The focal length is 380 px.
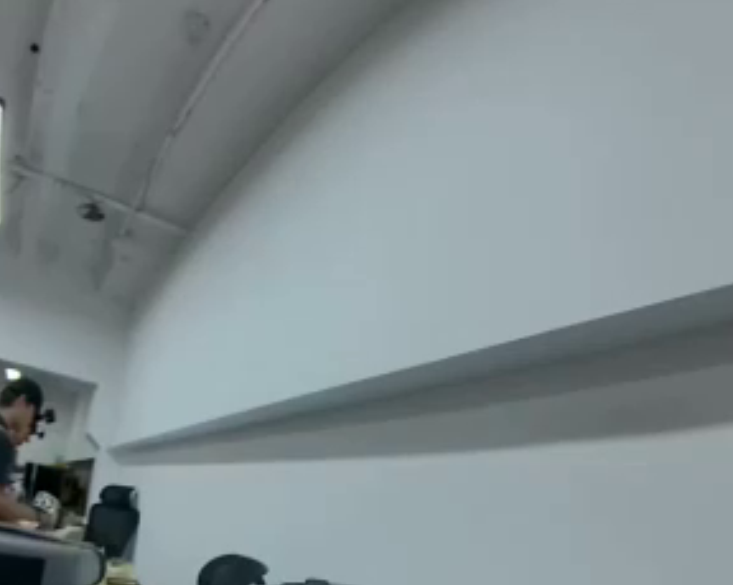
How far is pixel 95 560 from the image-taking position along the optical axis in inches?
5.57

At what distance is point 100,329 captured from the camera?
139.92 inches

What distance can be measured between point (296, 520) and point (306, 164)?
1406 millimetres

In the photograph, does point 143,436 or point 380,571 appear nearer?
point 380,571

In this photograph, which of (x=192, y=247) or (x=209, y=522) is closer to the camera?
(x=209, y=522)

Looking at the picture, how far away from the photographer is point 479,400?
823 mm

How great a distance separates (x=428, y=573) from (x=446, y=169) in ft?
3.15

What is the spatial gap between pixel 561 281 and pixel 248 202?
177.2cm

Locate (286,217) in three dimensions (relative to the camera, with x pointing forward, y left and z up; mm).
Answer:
(1601, 323, 318)

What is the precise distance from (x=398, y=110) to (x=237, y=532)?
5.422 ft

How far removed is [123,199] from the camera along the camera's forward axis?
2.80m

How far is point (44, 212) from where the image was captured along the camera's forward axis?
280.1cm

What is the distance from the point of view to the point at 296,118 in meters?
2.00

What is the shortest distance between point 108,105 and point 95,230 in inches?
56.09

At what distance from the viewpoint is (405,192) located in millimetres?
1078

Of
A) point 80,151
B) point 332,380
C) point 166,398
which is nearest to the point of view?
point 332,380

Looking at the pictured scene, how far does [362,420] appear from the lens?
104.0 cm

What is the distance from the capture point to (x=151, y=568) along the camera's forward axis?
1.74 meters

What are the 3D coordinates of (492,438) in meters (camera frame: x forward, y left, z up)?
(0.761, -0.273, -0.294)

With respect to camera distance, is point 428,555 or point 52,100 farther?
point 52,100

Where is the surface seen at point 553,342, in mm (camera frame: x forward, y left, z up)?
(662, -331, -75)

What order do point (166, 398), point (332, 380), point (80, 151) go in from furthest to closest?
point (80, 151) → point (166, 398) → point (332, 380)

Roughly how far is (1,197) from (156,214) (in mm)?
1174
